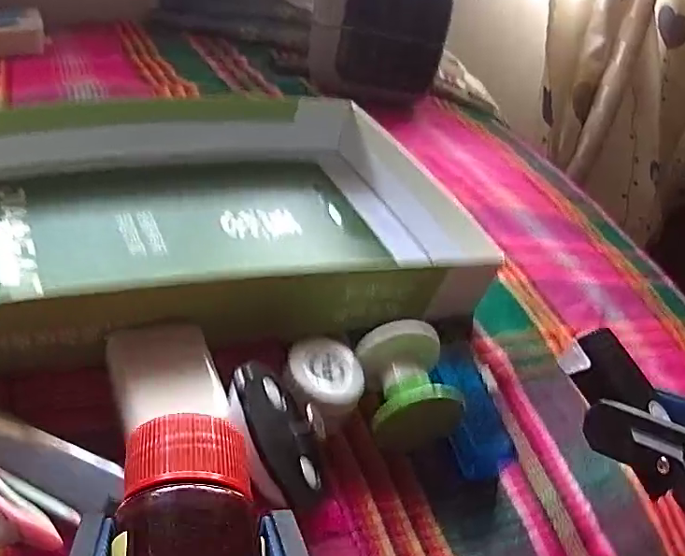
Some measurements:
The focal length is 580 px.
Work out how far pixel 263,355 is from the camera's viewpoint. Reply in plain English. The photo places pixel 263,355 at a depth of 8.3 in.
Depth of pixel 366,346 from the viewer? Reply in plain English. Looking through the camera, pixel 366,346 is about 7.8 in away.
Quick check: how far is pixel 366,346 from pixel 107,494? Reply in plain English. The vector from pixel 366,346 to pixel 107,494 has a length of 3.9 in.
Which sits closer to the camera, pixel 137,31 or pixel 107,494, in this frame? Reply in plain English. In the depth comparison of pixel 137,31 and pixel 107,494, the closer one is pixel 107,494.
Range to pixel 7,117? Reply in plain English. From where the picture was taken, pixel 7,117 is about 9.5 in away.
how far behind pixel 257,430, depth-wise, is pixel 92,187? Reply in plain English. Depth-wise, pixel 92,187 exceeds pixel 257,430 by 4.5 in.
